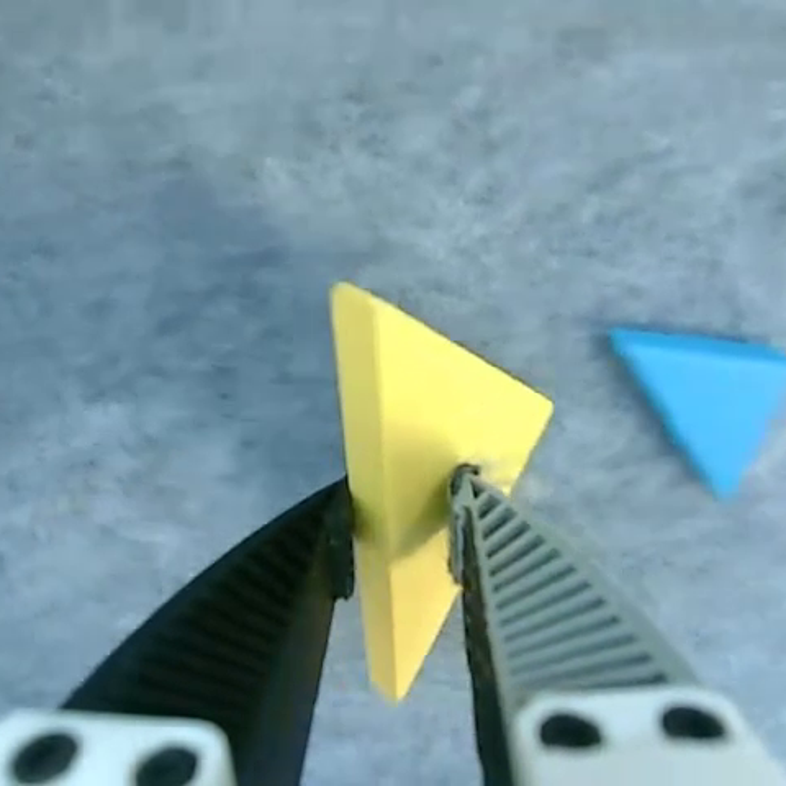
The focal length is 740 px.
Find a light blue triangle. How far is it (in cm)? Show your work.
Location: (708, 400)
Endpoints: (609, 346), (766, 431)
Apparent size = sqrt((766 - 609)**2 + (431 - 346)**2) = 179 px
Real size ~ 3.4 cm
Depth = focal length * real size / apparent size = 740 * 3.4 / 179 = 14.1 cm
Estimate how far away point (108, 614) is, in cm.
16.8
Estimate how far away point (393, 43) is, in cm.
11.2
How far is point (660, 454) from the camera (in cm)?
15.3
